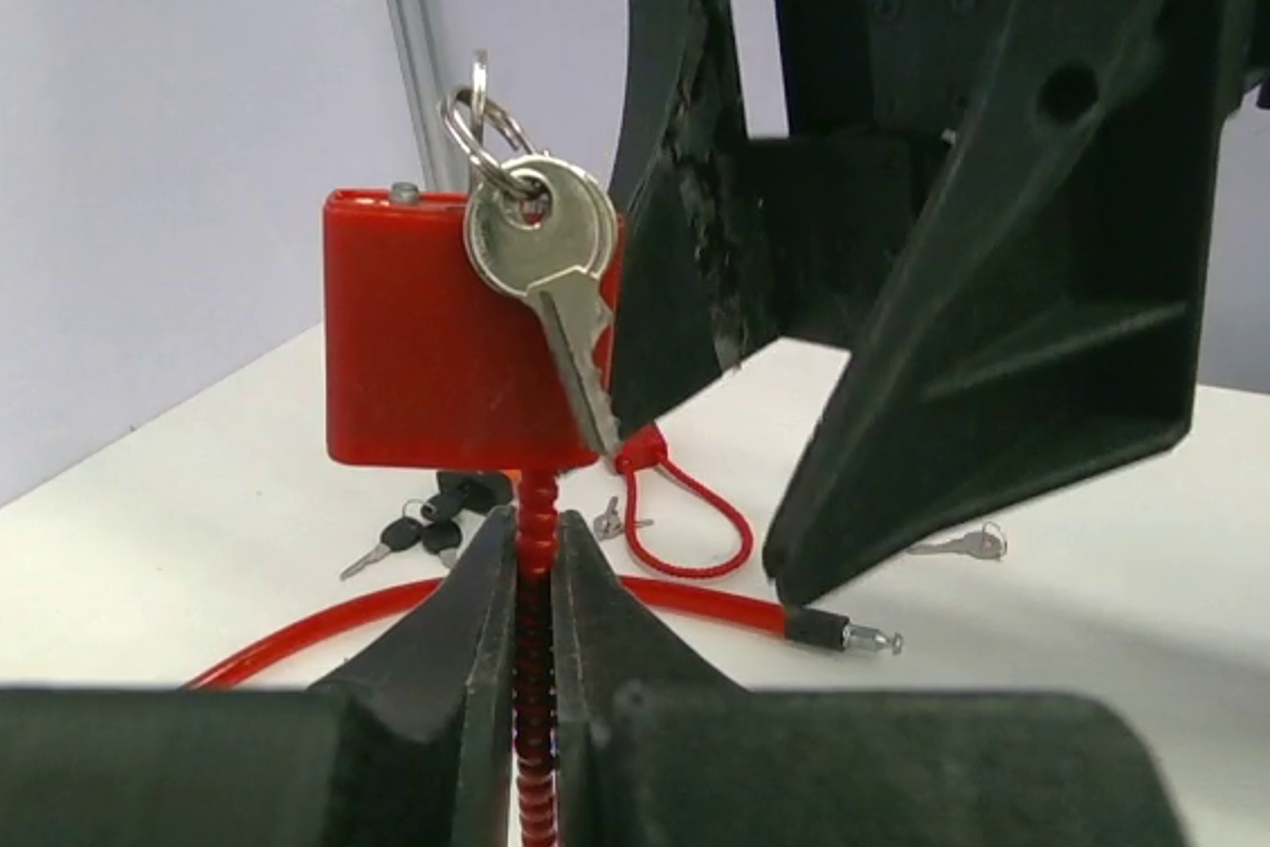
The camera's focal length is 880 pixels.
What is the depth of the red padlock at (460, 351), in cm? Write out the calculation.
Physical size ≈ 3.1 cm
Edges: (460, 194), (460, 468)
Size in the image = 468 - 194 = 274 px
Depth = focal length · physical size / size in the image = 880 · 3.1 / 274 = 10.0 cm
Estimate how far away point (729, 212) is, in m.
0.195
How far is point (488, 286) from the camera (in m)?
0.096
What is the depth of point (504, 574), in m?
0.111
